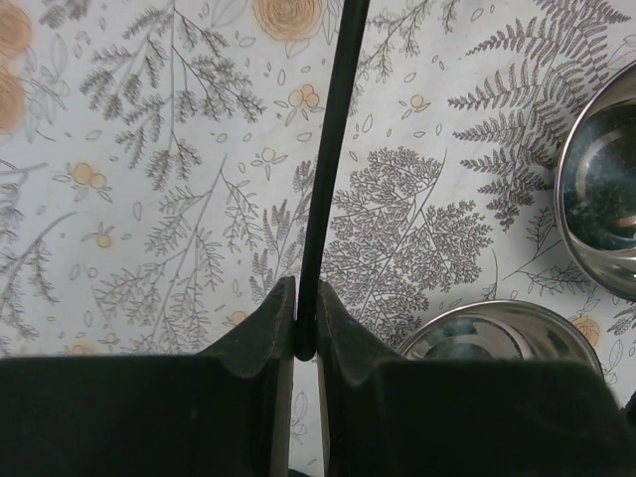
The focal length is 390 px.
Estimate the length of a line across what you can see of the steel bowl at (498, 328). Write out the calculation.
Actual size ≈ 9.2 cm
Edges: (422, 326), (586, 339)
Size in the image = √((586 - 422)² + (339 - 326)²) = 165 px
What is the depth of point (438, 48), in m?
0.227
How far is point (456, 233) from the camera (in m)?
0.248
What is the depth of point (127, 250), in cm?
24.5
